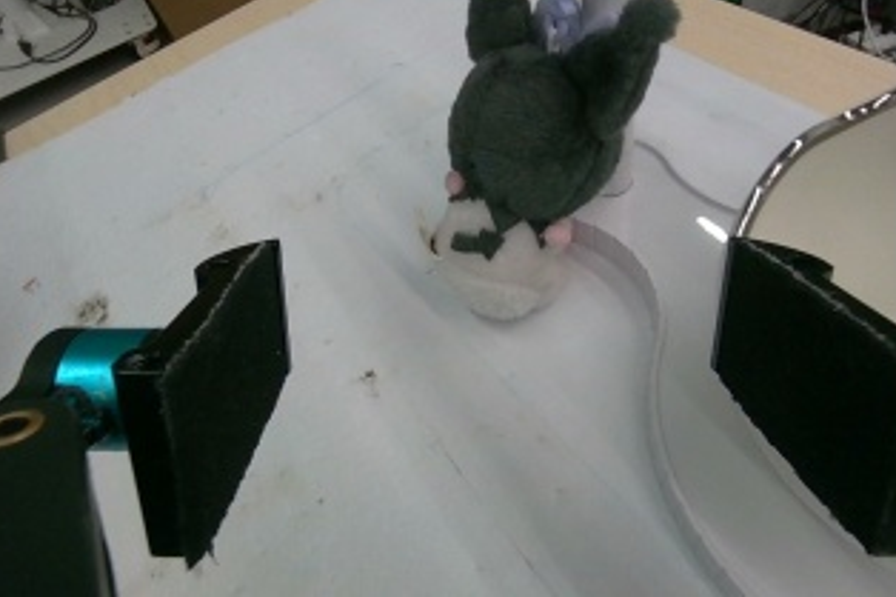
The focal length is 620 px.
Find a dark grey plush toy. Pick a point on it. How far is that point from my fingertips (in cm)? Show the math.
Where the fingertips would meet: at (484, 289), depth ≈ 11.2 cm
Dark grey plush toy: at (549, 104), depth ≈ 19.7 cm
Ahead = object depth - fingertip depth = 19.7 - 11.2 = 8.5 cm
Right of the fingertips ≈ 2.7 cm
Down from the fingertips ≈ -5.4 cm
Straight-line distance = √(ahead² + right² + down²) = √(8.5² + 2.7² + (-5.4)²) = 10.4 cm
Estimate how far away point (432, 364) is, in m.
0.254
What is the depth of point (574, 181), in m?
0.207
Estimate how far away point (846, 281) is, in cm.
19.2
